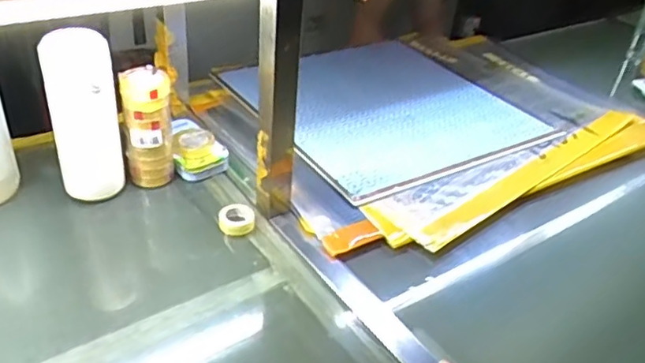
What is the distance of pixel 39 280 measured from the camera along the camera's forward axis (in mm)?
677

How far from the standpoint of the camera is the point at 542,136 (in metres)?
0.800

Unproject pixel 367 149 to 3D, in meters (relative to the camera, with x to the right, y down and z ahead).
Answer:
(0.057, -0.040, 0.751)

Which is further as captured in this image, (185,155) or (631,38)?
(631,38)

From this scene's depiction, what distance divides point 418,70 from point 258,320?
56.3 cm

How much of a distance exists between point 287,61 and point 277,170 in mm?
128

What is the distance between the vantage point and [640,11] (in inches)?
37.81

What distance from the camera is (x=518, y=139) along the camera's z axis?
0.792 metres

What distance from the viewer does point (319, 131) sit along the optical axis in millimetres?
789

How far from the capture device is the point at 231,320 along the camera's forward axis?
21.00 inches

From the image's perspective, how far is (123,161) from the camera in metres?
0.655

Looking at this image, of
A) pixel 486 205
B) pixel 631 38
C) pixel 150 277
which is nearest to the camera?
pixel 486 205

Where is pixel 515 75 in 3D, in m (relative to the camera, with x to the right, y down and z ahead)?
(0.313, -0.172, 0.966)

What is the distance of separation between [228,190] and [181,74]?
193 mm

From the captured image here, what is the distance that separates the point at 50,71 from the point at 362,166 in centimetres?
35.6

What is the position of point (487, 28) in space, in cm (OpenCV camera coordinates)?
(47.1, -43.8, 169.8)

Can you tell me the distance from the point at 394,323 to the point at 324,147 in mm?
279

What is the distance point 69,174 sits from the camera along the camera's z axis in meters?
0.635

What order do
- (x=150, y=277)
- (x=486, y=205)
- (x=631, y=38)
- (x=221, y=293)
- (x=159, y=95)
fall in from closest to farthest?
(x=221, y=293) < (x=159, y=95) < (x=486, y=205) < (x=150, y=277) < (x=631, y=38)

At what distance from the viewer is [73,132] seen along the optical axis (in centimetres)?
61.1

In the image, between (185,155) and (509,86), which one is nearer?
(185,155)

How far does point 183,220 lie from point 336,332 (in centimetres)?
23.1

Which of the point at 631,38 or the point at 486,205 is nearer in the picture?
the point at 486,205
